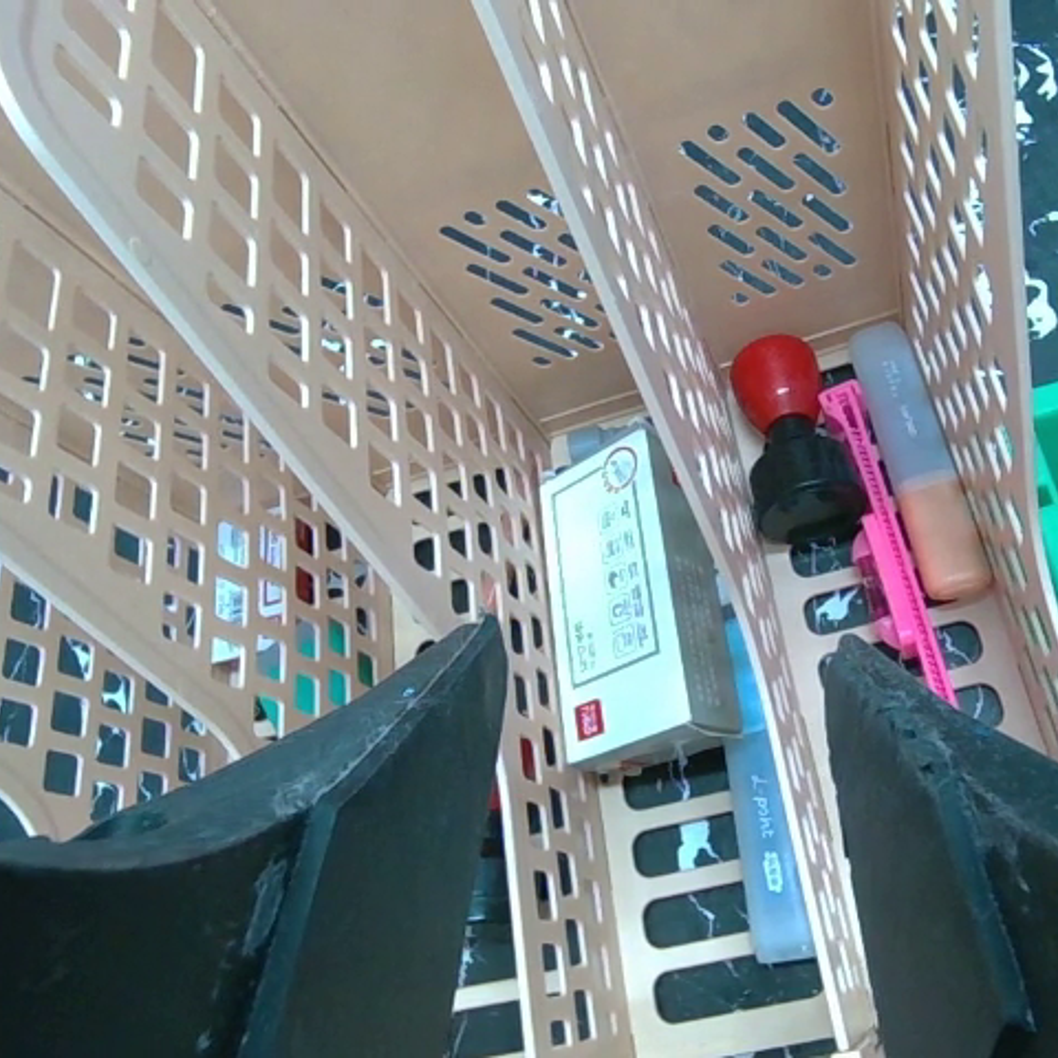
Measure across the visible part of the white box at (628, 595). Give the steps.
Real span ≈ 11.3 cm
Edge pixels: (604, 448), (656, 758)
Span in pixels = √((656 - 604)² + (758 - 448)²) = 314 px
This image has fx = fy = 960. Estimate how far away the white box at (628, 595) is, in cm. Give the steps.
Distance from the camera = focal length × real span / span in pixels = 960 × 11.3 / 314 = 34.5 cm
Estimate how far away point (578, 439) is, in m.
0.41
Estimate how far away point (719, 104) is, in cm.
27.7
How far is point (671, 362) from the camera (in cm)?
25.0
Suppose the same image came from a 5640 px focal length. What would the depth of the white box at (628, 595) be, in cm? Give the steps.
Distance from the camera = focal length × real span / span in pixels = 5640 × 11.3 / 314 = 203.0 cm
